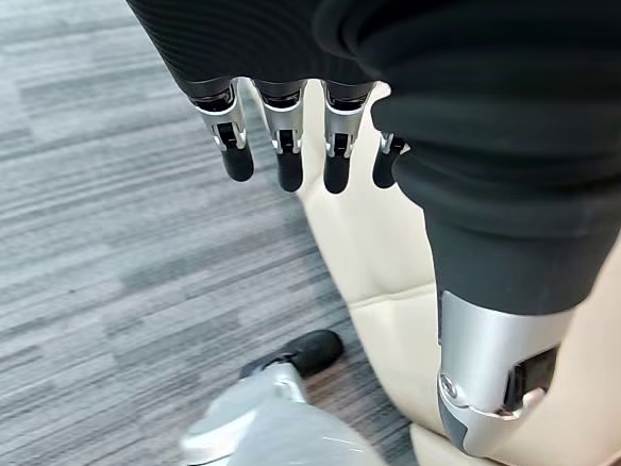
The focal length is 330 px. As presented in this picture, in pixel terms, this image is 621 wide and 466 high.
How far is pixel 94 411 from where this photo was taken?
496 millimetres

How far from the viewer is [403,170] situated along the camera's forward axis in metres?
0.07

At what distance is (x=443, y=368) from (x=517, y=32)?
7.5cm

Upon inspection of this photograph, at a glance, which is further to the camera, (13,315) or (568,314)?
(13,315)

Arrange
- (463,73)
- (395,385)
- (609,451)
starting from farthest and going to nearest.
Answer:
1. (395,385)
2. (609,451)
3. (463,73)

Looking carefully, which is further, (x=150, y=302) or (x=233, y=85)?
(x=150, y=302)

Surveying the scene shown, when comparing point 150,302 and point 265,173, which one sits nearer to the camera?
point 150,302

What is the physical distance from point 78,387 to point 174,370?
0.14 m

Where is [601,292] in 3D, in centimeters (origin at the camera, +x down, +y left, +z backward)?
(5.4, -26.5, -29.7)

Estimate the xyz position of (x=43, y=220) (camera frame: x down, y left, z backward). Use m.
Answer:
(-0.019, 0.437, -0.552)

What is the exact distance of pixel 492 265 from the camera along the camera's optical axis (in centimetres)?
6.1

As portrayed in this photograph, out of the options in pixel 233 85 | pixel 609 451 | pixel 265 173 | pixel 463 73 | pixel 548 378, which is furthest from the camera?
pixel 265 173

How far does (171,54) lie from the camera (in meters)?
0.08

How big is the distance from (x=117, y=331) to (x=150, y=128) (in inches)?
14.47

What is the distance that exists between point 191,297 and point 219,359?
0.12 metres

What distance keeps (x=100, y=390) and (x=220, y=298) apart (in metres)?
0.22

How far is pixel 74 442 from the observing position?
1.577ft

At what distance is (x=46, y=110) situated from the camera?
0.60 m

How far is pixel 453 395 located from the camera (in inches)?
3.35

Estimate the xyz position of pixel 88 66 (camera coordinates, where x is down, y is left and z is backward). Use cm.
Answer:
(-30.9, 41.2, -64.3)

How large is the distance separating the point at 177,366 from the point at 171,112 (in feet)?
1.52

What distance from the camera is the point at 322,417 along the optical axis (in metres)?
0.23

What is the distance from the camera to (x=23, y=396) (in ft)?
1.58
